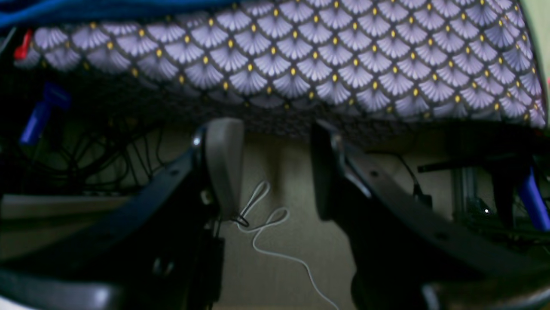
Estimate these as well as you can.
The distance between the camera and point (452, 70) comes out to 23.0 centimeters.
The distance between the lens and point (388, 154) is 97.4 centimeters.
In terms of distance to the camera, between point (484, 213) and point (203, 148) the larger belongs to point (484, 213).
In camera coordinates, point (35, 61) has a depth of 19.6 centimeters.
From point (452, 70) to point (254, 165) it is 77.1 centimeters.
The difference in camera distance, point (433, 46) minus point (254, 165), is -71.2 centimeters.
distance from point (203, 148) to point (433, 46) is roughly 25.9 centimeters
